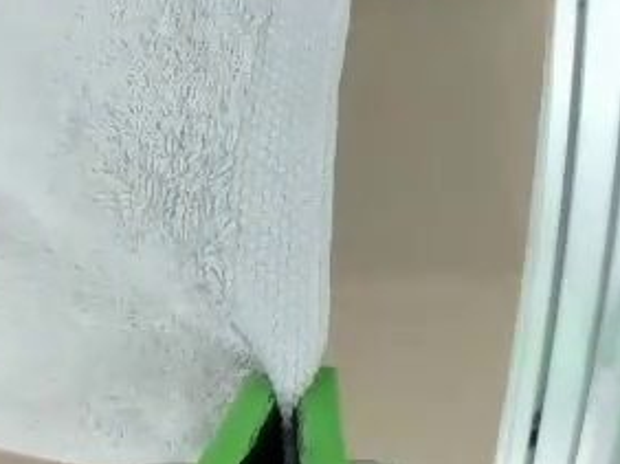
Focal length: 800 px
[INFO] depth margin the spot at pixel 357,319 over the spot at pixel 1,60: 5.4 centimetres
[INFO] Distance (the spot at pixel 34,148, the spot at pixel 357,319): 11.4 centimetres
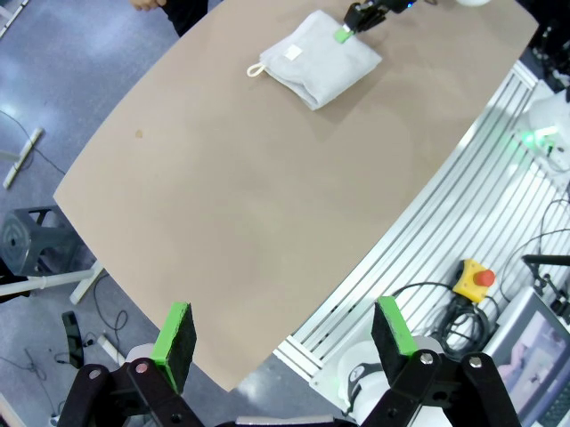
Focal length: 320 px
[INFO] depth margin the spot at pixel 218,391 over the spot at pixel 509,297: 78.7 centimetres
[INFO] Distance (the spot at pixel 301,336, the spot at pixel 240,270): 24.7 centimetres
